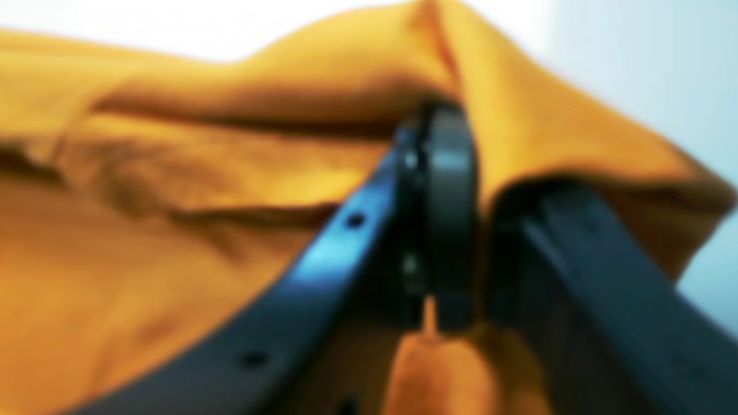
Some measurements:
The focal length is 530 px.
[request] What's the depth of the spot at (662, 59) in this frame? Answer in centimeters. Answer in a sentence.
[reply] That's 29.8 cm.
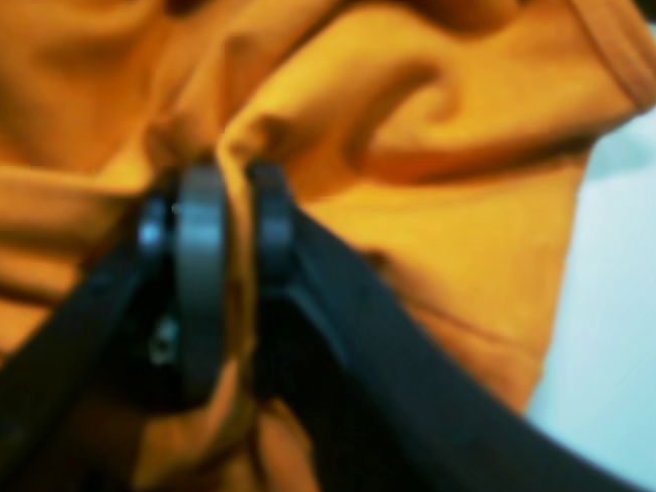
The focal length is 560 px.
[request] What's the depth of the spot at (406, 383) in this frame? Answer in centimeters. Answer in a sentence.
[reply] That's 6.7 cm.
